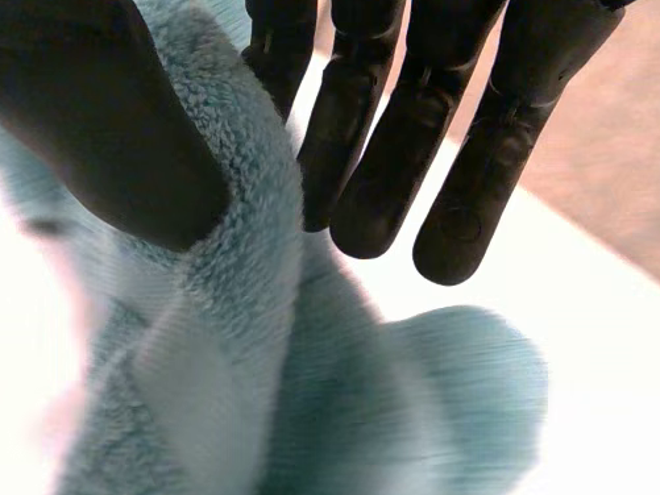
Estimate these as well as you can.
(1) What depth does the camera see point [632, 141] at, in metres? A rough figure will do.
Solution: 0.62 m
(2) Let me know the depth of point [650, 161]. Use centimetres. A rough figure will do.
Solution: 61 cm
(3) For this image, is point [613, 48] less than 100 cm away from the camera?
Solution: Yes
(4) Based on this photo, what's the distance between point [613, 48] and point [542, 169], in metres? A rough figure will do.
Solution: 0.15 m
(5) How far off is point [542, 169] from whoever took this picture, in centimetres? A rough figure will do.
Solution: 69 cm
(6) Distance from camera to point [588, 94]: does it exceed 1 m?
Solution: No
